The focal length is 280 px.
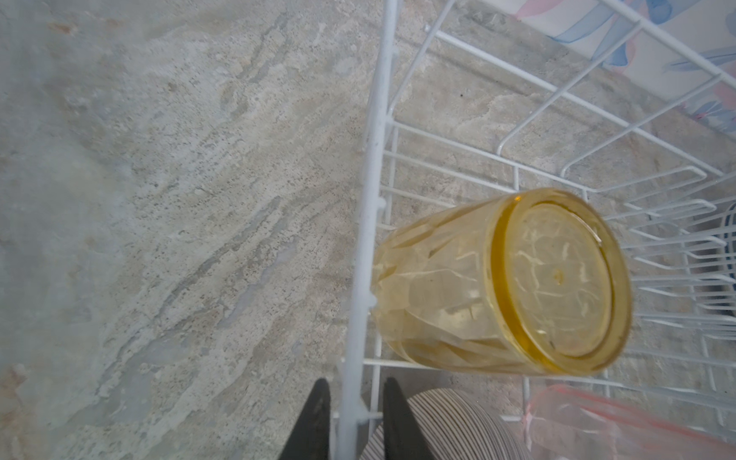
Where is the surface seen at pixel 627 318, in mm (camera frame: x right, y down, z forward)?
(97, 31, 111)

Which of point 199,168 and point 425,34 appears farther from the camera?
point 425,34

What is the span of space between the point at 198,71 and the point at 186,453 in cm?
21.2

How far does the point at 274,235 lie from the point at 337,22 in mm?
180

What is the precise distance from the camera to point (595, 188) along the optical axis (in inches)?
12.51

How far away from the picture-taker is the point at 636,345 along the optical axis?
0.932ft

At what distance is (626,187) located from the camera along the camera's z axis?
340 mm

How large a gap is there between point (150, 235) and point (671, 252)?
1.625 feet

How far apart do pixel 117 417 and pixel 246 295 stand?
7.8 centimetres

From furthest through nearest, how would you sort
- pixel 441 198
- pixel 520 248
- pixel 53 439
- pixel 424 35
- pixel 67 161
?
pixel 424 35
pixel 441 198
pixel 67 161
pixel 53 439
pixel 520 248

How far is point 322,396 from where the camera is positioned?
3.26 inches

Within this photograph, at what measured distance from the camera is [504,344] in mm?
91

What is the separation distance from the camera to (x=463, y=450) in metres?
0.142

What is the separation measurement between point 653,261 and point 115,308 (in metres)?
0.481

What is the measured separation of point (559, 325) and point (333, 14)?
0.863 ft

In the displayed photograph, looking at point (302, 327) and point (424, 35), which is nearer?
point (302, 327)

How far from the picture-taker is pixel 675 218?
0.359m

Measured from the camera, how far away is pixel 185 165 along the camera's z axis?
0.562ft

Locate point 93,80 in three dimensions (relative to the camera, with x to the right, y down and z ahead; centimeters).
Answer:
(-16.4, -8.3, 16.3)

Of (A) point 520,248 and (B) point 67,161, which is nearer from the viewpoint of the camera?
(A) point 520,248

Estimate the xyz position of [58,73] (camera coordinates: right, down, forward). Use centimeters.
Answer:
(-17.9, -8.5, 15.7)

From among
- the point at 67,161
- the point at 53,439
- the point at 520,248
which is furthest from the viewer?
the point at 67,161

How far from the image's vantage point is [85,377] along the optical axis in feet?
0.437
